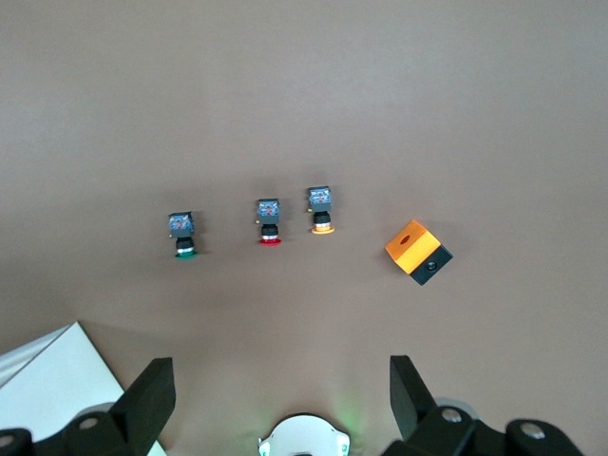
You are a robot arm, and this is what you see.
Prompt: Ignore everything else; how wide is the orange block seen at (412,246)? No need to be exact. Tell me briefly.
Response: Somewhere near 7 cm.

